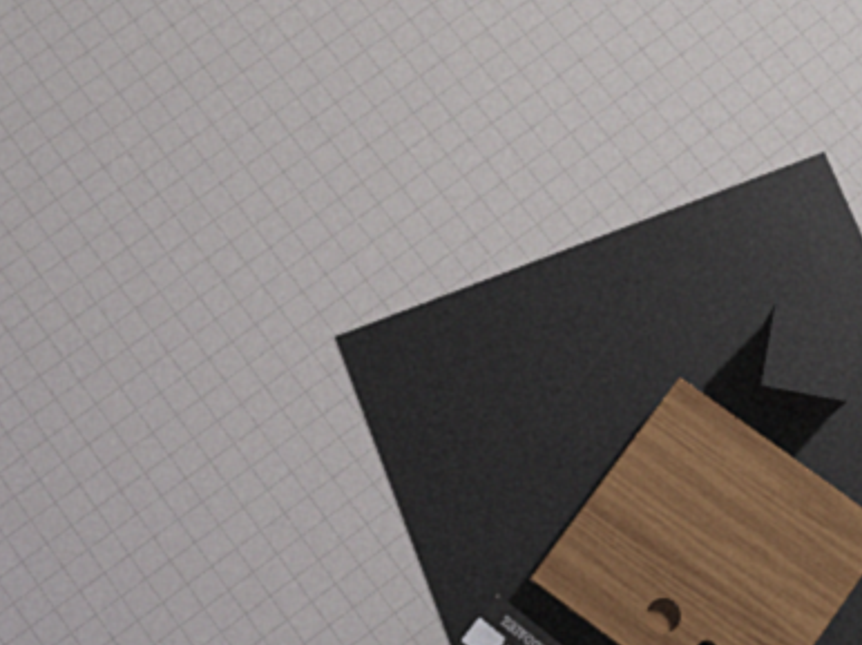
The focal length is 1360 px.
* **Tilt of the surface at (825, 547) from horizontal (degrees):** 0 degrees
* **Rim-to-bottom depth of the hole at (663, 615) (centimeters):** 0.7 centimeters
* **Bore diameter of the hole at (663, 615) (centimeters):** 1.7 centimeters
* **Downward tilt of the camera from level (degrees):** 74 degrees
